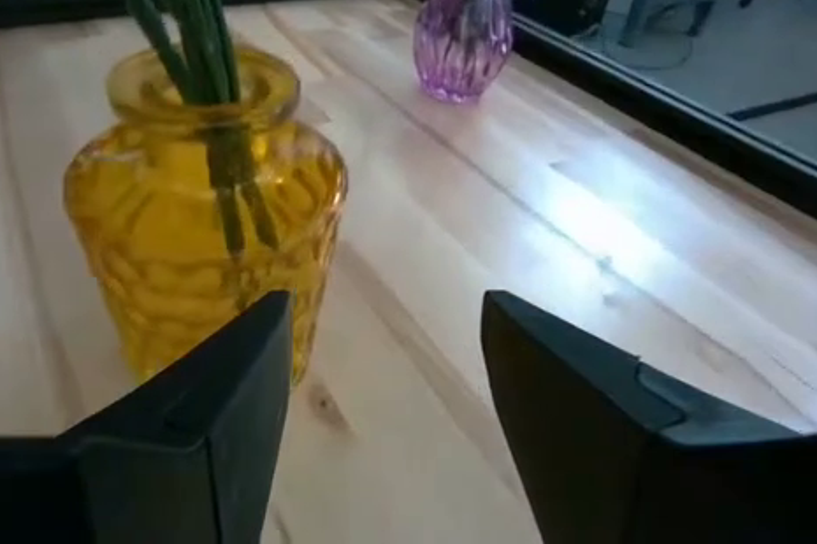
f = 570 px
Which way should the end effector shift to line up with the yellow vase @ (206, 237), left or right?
Left.
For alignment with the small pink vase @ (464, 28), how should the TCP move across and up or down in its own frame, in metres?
Right by 0.057 m; up by 0.045 m.
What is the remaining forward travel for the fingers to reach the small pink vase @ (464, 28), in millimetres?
Around 250 mm.
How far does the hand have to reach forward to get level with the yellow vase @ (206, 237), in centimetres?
Around 2.4 cm.
